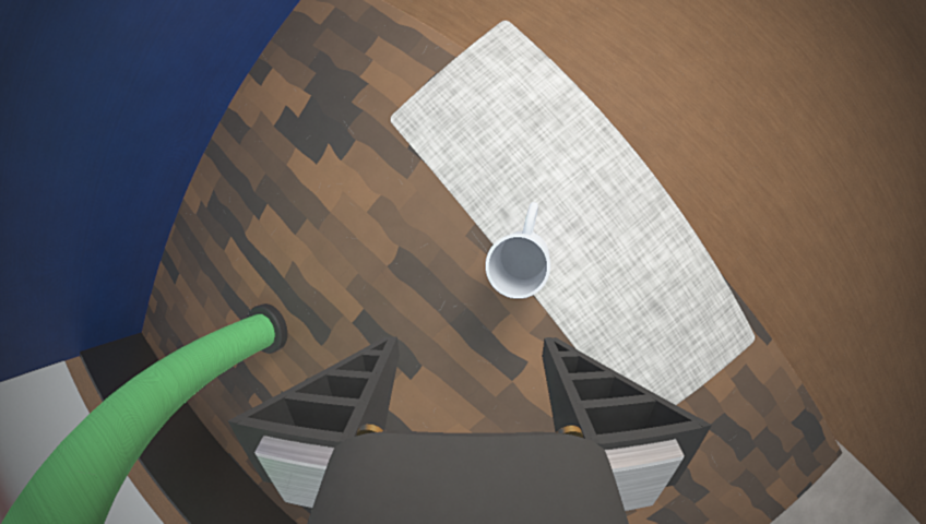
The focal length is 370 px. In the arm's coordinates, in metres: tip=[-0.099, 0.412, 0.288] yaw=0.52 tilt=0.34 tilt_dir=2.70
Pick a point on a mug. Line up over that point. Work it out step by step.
Mug: at (520, 261)
Going straight down, the gripper lands at: (527, 250)
Gap right in the image ≈ -0.009 m
Gap up in the image ≈ -0.014 m
Image right, in the arm's axes = (cos(yaw), sin(yaw)) = (cos(0.52), sin(0.52)) = (0.868, 0.497)
Image up, in the arm's axes = (-sin(yaw), cos(yaw)) = (-0.497, 0.868)
Move = gap right * image right + gap up * image up = -0.009 * (0.868, 0.497) + (-0.014) * (-0.497, 0.868) = (-0.001, -0.017) m
Target = tip + move = (-0.099, 0.412) + (-0.001, -0.017) = (-0.100, 0.395) m
Distance to move = sqrt((-0.001)^2 + (-0.017)^2) = 0.017 m
Already lined up (within 0.02 m)? 0.017 < 0.02, so yes
